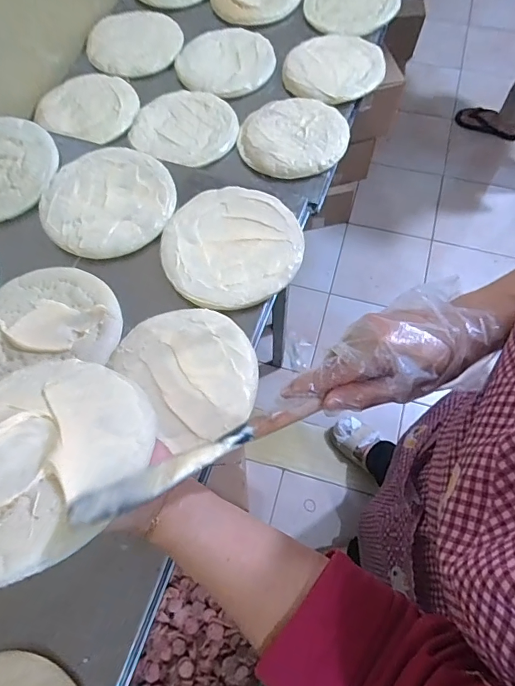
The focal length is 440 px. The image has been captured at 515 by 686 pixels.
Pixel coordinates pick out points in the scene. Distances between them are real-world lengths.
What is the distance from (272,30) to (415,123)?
3.573 ft

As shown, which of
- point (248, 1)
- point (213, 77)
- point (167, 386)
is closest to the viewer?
point (167, 386)

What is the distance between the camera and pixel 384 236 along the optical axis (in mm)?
1611

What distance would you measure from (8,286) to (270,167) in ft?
1.546

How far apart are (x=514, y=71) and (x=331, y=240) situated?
4.397 ft

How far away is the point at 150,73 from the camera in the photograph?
3.142 feet

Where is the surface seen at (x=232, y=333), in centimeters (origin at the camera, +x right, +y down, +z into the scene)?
(-3.3, -1.2, 58.0)

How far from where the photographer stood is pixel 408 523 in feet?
1.505

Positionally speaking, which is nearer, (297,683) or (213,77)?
(297,683)

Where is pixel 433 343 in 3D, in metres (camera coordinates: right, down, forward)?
(0.124, 0.001, 0.311)

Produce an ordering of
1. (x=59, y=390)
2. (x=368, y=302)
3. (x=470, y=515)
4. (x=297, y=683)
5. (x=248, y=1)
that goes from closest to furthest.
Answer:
(x=470, y=515) < (x=297, y=683) < (x=59, y=390) < (x=248, y=1) < (x=368, y=302)

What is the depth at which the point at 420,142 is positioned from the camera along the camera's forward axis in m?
1.809

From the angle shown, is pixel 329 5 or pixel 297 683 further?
pixel 329 5

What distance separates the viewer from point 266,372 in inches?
55.66

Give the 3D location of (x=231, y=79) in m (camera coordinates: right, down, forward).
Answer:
(-0.054, -0.539, 0.904)

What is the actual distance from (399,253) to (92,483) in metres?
1.488

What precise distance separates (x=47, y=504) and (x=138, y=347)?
0.311 metres

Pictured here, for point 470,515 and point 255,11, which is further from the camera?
point 255,11

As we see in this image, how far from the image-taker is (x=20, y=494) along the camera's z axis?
0.982ft

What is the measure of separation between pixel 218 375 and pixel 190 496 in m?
0.239

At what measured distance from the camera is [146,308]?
0.626 meters

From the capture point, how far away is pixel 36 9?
0.880 metres

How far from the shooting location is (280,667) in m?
0.283
